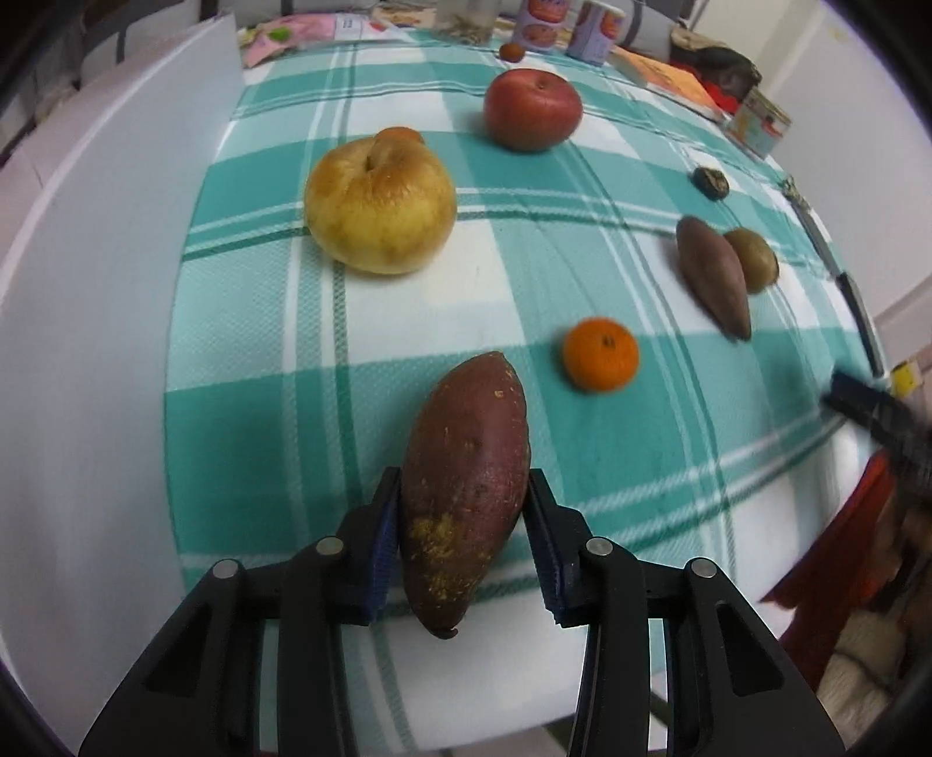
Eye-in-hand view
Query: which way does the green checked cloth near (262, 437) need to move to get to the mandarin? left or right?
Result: right
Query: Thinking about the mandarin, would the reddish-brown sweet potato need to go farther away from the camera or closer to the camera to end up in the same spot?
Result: farther
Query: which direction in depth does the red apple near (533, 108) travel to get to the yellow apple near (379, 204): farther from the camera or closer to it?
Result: closer
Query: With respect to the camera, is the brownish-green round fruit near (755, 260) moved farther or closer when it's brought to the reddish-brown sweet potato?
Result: closer
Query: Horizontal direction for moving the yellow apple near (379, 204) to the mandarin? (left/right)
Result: right
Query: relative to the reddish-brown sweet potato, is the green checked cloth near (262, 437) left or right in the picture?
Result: left
